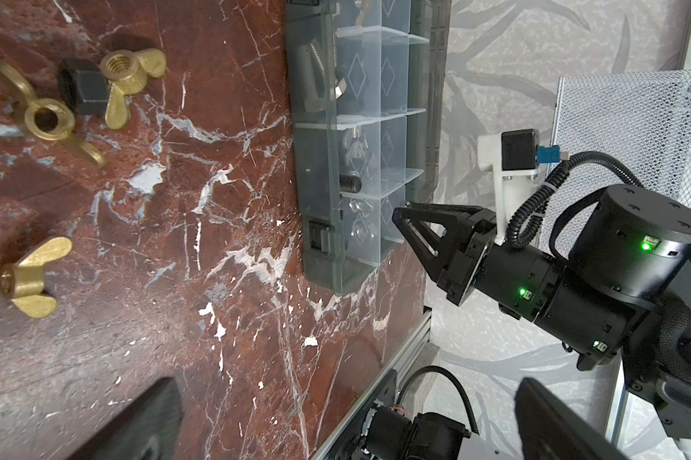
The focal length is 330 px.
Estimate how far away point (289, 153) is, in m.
0.295
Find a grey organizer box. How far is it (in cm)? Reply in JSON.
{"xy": [370, 35], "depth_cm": 29.0}
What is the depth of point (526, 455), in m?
0.090
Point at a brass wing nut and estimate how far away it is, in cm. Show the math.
Location: (23, 274)
Edge pixels: (22, 311), (40, 244)
Size in pixels = sqrt((40 - 22)**2 + (311 - 244)**2) = 69 px
Actual size ~ 3.1 cm
Distance = focal length * actual size / size in pixels = 330 * 3.1 / 69 = 14.8 cm
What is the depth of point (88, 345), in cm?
17.9
